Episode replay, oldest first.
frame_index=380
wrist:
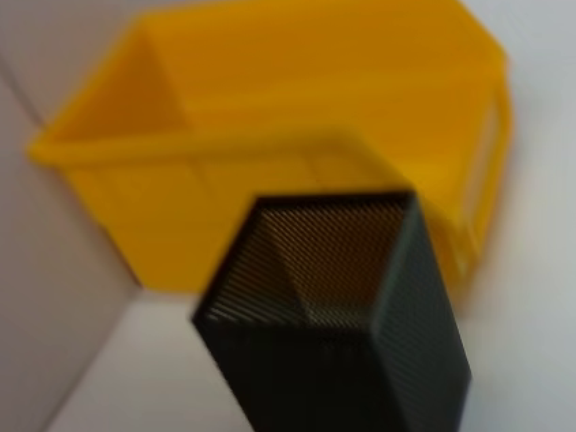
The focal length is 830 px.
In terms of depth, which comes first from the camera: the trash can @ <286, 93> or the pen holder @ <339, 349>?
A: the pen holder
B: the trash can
A
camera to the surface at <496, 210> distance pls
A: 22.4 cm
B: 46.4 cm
B
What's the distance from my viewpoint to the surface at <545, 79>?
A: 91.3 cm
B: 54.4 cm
B
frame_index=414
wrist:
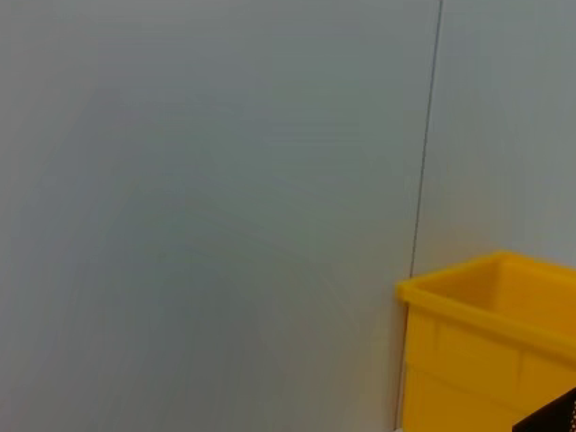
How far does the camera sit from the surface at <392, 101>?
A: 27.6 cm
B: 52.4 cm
B
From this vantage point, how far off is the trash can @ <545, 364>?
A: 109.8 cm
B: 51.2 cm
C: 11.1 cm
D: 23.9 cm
B
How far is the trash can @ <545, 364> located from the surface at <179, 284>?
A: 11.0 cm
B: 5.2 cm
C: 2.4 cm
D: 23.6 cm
D
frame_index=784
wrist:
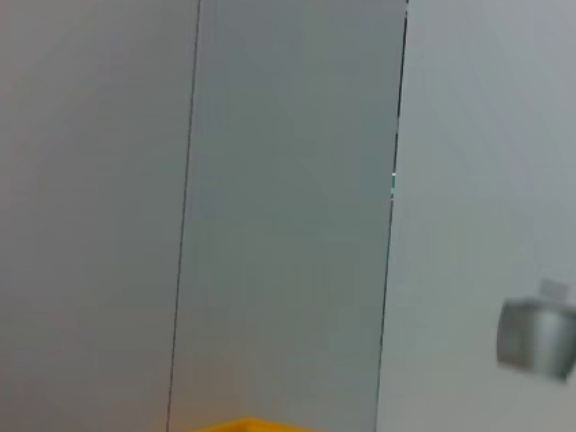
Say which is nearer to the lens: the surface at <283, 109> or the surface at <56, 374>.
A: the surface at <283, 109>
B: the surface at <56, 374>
B
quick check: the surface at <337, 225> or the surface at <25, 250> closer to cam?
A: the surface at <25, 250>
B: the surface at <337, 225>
A
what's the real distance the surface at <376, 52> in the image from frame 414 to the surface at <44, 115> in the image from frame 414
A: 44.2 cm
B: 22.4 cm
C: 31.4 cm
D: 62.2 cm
B
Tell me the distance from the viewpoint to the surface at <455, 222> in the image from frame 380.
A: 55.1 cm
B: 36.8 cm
B
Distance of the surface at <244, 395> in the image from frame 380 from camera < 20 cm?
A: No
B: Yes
A
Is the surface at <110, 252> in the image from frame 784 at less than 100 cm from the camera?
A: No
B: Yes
B
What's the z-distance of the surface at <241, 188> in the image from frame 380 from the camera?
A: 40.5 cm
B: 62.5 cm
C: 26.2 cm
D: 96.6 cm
A
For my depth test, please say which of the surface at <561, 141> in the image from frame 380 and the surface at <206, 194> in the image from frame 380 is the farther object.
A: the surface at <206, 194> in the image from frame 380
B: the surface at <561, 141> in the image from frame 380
B
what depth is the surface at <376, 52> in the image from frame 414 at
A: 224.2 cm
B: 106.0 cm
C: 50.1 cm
C
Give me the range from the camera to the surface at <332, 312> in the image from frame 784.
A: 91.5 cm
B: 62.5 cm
A
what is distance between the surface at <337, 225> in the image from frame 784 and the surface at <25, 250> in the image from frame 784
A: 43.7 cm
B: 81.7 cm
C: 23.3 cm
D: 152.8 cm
A
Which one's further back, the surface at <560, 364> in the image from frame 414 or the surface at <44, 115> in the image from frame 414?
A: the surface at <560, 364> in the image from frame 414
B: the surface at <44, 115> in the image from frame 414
A
